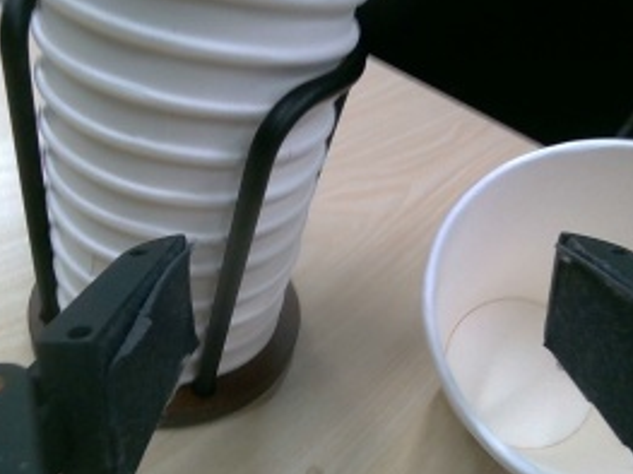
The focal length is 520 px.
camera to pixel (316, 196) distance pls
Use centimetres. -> About 31.8 cm.
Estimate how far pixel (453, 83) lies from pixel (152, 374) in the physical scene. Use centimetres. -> About 67.9 cm.
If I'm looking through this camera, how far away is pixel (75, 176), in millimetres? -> About 141 mm.
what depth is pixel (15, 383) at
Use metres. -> About 0.063 m.
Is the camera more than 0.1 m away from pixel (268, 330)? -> Yes.
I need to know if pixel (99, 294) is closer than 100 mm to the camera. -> Yes.
